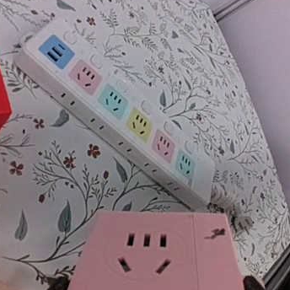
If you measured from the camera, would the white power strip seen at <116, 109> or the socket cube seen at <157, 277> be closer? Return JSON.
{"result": "socket cube"}
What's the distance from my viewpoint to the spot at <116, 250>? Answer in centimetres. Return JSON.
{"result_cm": 10.1}
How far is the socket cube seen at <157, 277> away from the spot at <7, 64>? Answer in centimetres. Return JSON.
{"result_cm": 26.7}
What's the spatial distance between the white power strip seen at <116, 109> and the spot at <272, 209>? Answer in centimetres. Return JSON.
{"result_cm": 46.2}
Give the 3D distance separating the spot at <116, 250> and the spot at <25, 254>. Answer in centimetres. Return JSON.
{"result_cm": 16.1}
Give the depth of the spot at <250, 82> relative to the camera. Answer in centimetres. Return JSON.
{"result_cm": 79.3}
